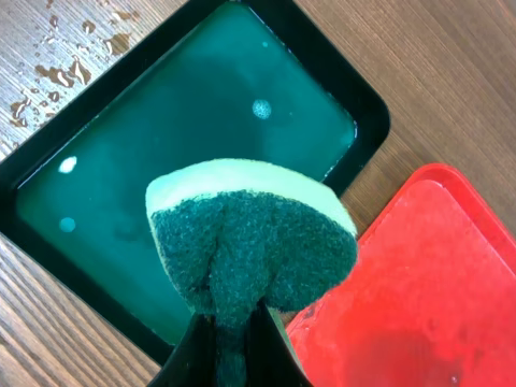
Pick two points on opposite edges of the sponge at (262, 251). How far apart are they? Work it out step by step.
Physical size ≈ 4.3 cm
Edge pixels: (178, 292), (347, 212)
Apparent size = √((347 - 178)² + (292 - 212)²) = 187 px
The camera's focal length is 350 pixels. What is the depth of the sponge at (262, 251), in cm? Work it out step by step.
Depth = focal length × physical size / apparent size = 350 × 4.3 / 187 = 8.0 cm
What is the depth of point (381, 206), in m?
0.333
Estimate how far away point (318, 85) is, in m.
0.322
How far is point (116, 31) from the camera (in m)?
0.277
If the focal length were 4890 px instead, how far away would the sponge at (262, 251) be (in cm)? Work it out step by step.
Depth = focal length × physical size / apparent size = 4890 × 4.3 / 187 = 112.4 cm
